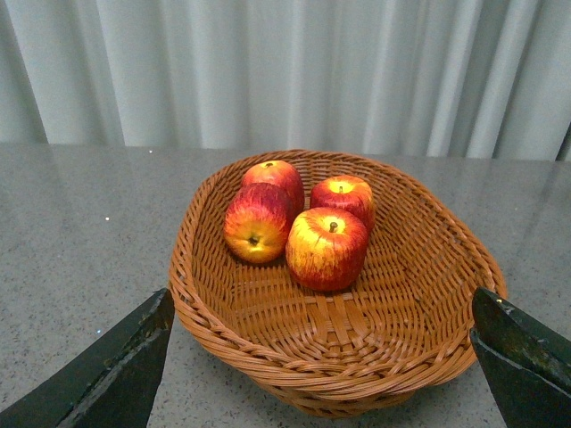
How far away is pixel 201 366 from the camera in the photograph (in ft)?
0.829

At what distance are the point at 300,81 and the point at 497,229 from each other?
384 mm

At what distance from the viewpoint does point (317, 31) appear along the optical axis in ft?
1.901

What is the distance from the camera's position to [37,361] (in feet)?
0.838

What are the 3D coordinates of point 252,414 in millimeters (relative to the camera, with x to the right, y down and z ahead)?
(-21, 123, 224)

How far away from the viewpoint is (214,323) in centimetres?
20.0

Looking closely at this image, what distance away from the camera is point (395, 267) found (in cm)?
34.0

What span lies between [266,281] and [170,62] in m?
0.499

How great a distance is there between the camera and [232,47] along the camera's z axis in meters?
0.603

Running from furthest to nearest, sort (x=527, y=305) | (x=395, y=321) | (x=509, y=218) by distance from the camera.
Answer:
1. (x=509, y=218)
2. (x=527, y=305)
3. (x=395, y=321)

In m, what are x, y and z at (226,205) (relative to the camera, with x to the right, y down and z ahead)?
(-0.063, -0.015, 0.381)

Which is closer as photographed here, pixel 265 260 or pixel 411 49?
pixel 265 260

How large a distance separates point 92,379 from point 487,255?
0.899 ft

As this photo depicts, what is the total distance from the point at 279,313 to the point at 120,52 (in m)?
0.543

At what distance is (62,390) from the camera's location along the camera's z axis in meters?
0.063

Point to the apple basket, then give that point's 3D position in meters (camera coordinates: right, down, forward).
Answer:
(268, 356), at (-0.009, 0.070, 0.182)

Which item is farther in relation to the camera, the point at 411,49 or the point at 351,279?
the point at 411,49

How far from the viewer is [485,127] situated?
2.081ft
